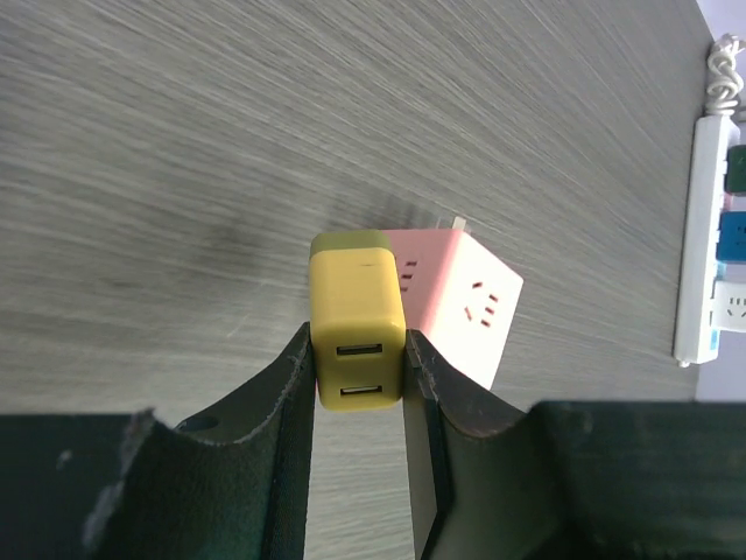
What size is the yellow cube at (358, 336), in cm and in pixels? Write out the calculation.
Physical size ≈ 5.6 cm
Endpoints: (350, 232), (364, 410)
Apparent size = √((364 - 350)² + (410 - 232)²) = 179 px
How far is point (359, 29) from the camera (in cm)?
22.6
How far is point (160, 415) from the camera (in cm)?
17.7
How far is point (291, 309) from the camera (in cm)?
21.2
